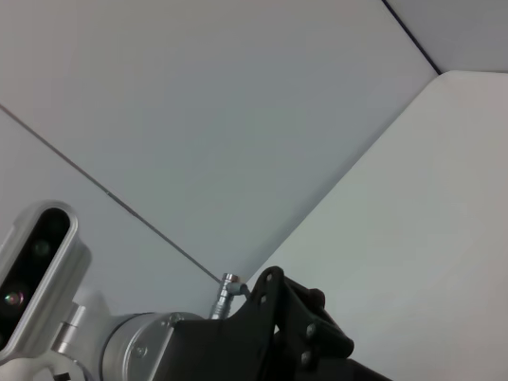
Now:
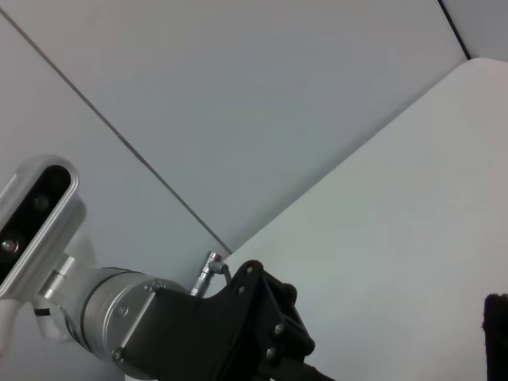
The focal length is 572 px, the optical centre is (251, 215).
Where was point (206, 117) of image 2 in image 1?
[194, 165]
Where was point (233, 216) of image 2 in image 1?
[235, 258]
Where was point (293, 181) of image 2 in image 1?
[288, 215]
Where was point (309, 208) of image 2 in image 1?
[307, 240]
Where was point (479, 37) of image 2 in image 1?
[445, 52]
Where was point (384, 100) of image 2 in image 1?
[365, 125]
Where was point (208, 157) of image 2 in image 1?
[201, 204]
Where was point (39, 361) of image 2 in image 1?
out of view
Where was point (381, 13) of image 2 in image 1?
[348, 44]
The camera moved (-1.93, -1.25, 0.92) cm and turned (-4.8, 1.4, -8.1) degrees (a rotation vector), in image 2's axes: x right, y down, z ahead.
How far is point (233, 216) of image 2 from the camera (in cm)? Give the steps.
In image 1: (235, 258)
Lens distortion: small
Corrected for the turn = (235, 258) rotated by (4.8, -1.4, 8.1) degrees = (219, 207)
Shift in x = 219 - 233 = -14 px
Pixels from centre = 219 - 251 = -32 px
Depth = (focal length · move right - pixels from centre · move ahead) / shift = (572 · (-1.93) - (-32) · 0.92) / (-14) = (-1103.96 - (-29.44)) / (-14) = -1074.52 / (-14) = 76.8 cm
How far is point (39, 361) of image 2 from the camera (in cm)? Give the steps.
In image 1: out of view, so can't triangulate
Estimated depth ≈ 75.4 cm
